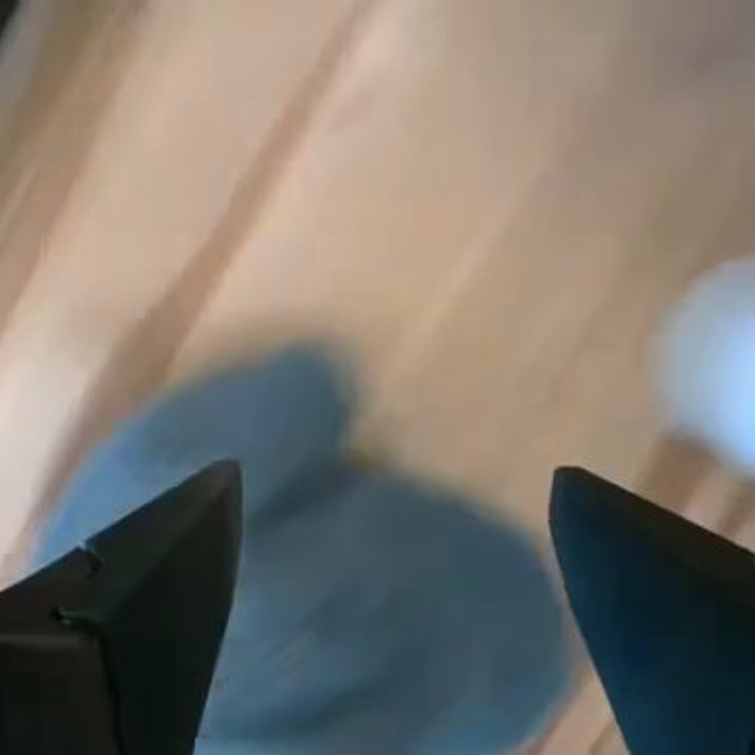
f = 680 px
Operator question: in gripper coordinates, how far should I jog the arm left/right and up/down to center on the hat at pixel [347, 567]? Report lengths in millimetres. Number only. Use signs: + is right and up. [-12, -114]
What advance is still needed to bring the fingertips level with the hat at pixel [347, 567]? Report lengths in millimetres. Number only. 144
